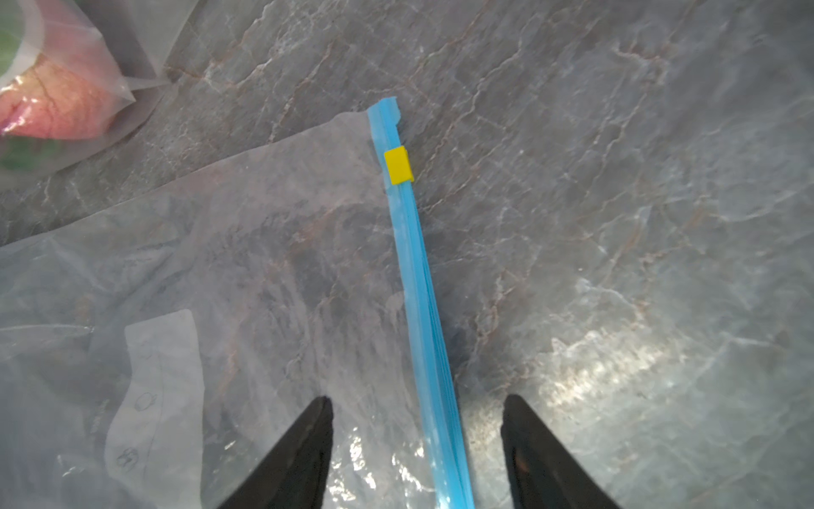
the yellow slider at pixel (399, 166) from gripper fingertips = 9.1 cm.
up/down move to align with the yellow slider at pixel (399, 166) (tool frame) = Up: 6.2 cm.
